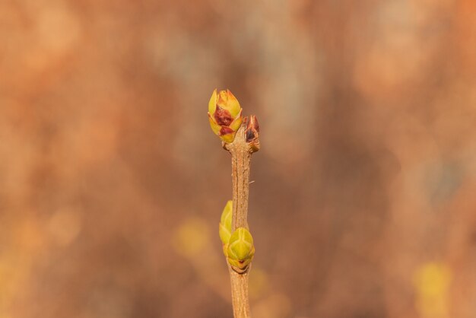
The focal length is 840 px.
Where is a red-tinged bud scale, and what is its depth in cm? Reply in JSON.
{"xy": [224, 115], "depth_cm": 17.7}
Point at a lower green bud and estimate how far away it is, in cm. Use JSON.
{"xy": [240, 249], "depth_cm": 17.8}
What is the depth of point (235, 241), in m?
0.179
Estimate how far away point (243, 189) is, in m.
0.180
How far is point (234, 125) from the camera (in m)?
0.177
